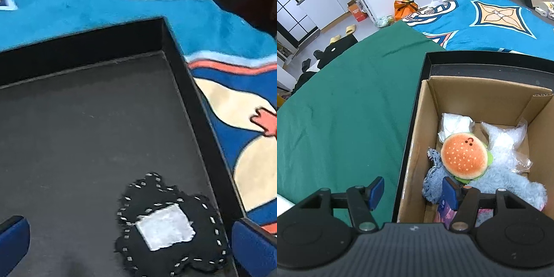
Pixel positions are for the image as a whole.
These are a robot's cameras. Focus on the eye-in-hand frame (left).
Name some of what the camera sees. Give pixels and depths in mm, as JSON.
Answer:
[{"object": "tray floor", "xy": [27, 137], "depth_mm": 216}]

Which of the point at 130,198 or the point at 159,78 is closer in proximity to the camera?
the point at 130,198

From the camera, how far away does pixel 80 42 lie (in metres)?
0.231

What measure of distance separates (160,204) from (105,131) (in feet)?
0.210

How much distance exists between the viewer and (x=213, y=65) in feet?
0.791

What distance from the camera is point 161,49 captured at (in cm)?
24.7

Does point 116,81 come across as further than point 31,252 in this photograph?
Yes

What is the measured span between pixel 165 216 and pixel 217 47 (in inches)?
5.70

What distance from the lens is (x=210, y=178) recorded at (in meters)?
0.188

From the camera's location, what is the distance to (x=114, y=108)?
224 millimetres

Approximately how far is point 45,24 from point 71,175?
0.166m

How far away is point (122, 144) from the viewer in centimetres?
20.8

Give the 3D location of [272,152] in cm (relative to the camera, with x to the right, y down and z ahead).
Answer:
(8.1, 0.9, 20.0)

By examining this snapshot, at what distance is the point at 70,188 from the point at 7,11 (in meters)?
0.228

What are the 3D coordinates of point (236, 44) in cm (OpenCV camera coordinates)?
(7.6, -7.2, 25.3)

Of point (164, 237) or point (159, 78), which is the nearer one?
point (164, 237)

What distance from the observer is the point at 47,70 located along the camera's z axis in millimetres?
241

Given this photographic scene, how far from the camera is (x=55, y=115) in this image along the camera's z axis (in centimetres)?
22.4
